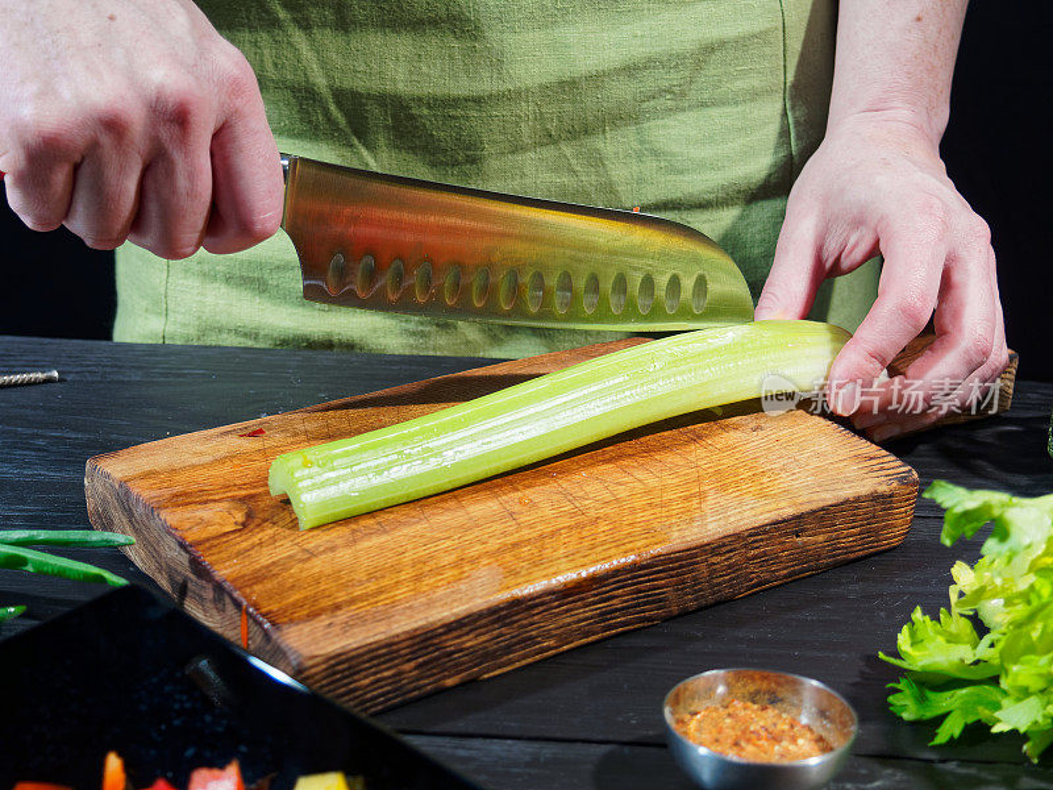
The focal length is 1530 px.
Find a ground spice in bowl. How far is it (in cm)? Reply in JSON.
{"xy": [752, 732], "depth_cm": 42.9}
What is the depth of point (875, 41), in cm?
73.8
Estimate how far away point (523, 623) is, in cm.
48.2
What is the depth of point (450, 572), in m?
0.49
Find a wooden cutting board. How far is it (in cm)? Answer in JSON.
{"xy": [494, 537], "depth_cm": 50.8}
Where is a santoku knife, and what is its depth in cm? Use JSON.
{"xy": [499, 254], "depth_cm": 61.9}
